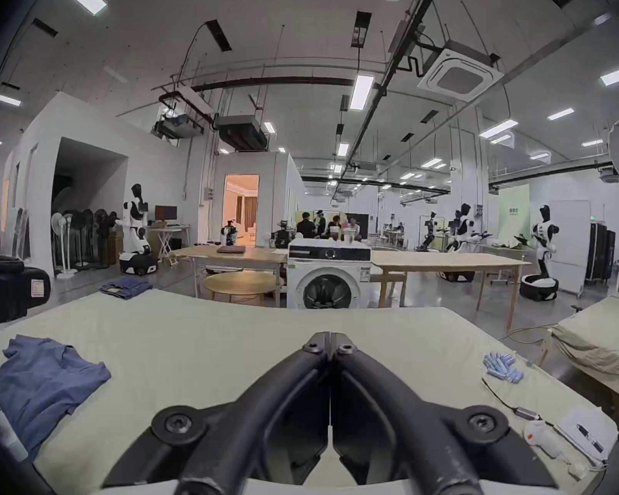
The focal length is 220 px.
Given the point at (224, 290) and the point at (159, 224), return the one farther from the camera. Tell me briefly.
Looks like the point at (159, 224).

Which is farther away in this picture, the point at (507, 214) or the point at (481, 198)? Answer in a sentence.
That would be the point at (481, 198).

How far back from the lens is the point at (411, 128)? Answer in a sentence.
I'd say 24 ft.

what's the real distance the point at (507, 214) to the point at (411, 128)
Tell me briefly.
Approximately 18 ft.

Can you estimate how far the point at (224, 290) is from the point at (508, 285)? Answer in a sentence.
That's roughly 15 ft.

How far off is the point at (398, 190) from whoever took this picture? Tell me briefly.
Looks like 25 ft.

